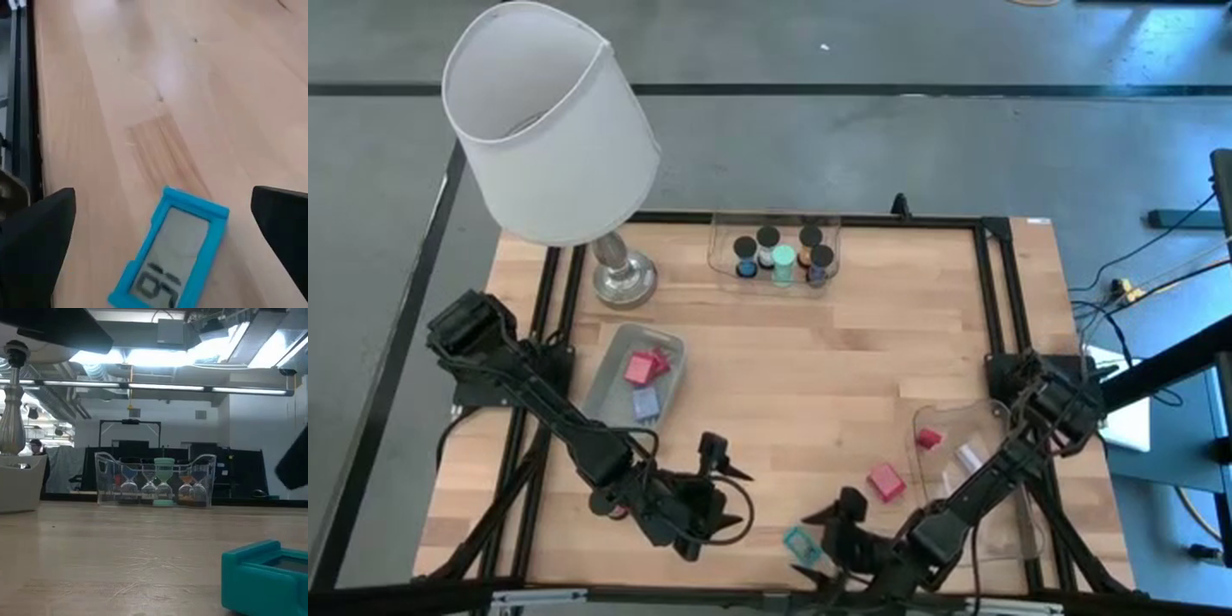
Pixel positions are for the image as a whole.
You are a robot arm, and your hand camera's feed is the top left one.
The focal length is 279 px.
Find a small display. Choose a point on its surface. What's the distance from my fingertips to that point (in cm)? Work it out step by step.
Where the fingertips would meet: at (167, 201), depth ≈ 10.9 cm
Small display: at (172, 260), depth ≈ 12.9 cm
Forward = object depth - fingertip depth = 12.9 - 10.9 = 2.0 cm
Right of the fingertips ≈ 0.4 cm
Down from the fingertips ≈ 3.1 cm
Straight-line distance = sqrt(forward^2 + right^2 + down^2) = sqrt(2.0^2 + 0.4^2 + 3.1^2) = 3.7 cm
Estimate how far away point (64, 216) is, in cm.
9.6
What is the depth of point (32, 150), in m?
0.20
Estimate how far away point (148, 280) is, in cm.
12.6
